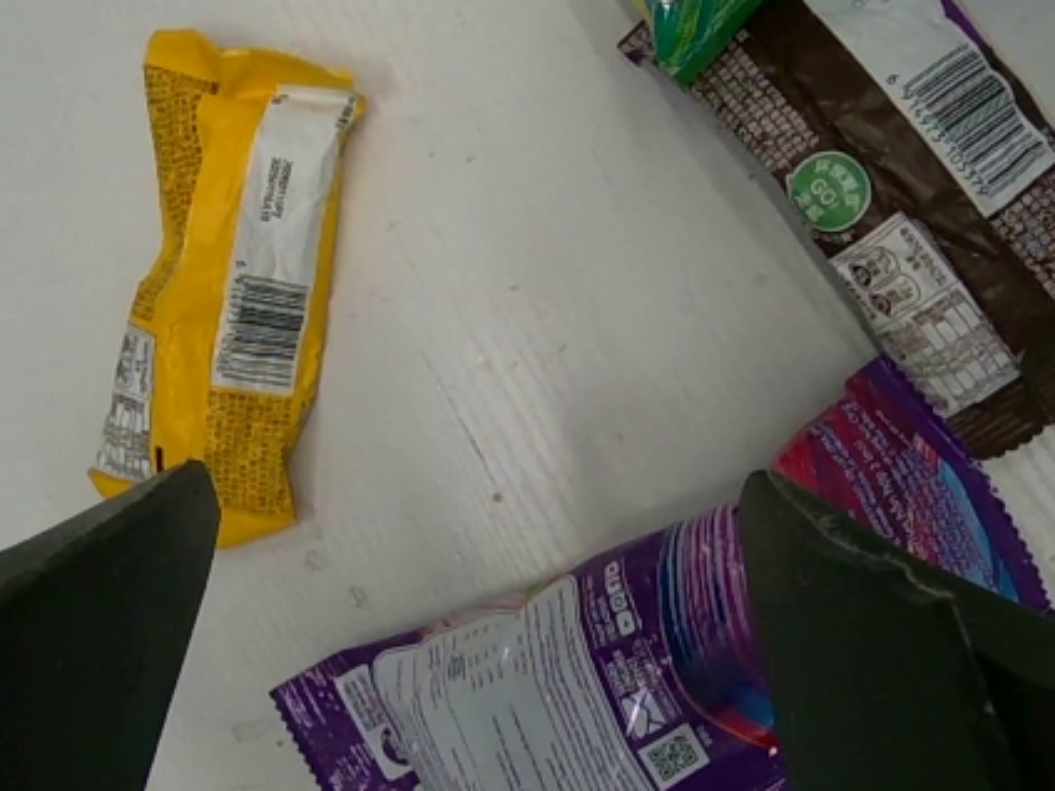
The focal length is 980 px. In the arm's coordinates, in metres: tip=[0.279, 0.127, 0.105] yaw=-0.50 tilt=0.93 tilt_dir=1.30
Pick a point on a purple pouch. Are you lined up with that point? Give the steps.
Purple pouch: at (551, 769)
Where the gripper would land if lowered vertically: (601, 457)
Error right in the image ≈ -0.003 m
Error up in the image ≈ -0.065 m
Image right, in the arm's axes = (cos(yaw), sin(yaw)) = (cos(-0.50), sin(-0.50)) = (0.878, -0.479)
Image up, in the arm's axes = (-sin(yaw), cos(yaw)) = (0.479, 0.878)
Move = error right × image right + error up × image up = -0.003 × (0.878, -0.479) + (-0.065) × (0.479, 0.878) = (-0.034, -0.056) m
Target = tip + move = (0.279, 0.127) + (-0.034, -0.056) = (0.245, 0.071) m
Length of the move = √((-0.034)² + (-0.056)²) = 0.066 m
Lined up (within 0.02 m)? 0.066 ≥ 0.02, so no
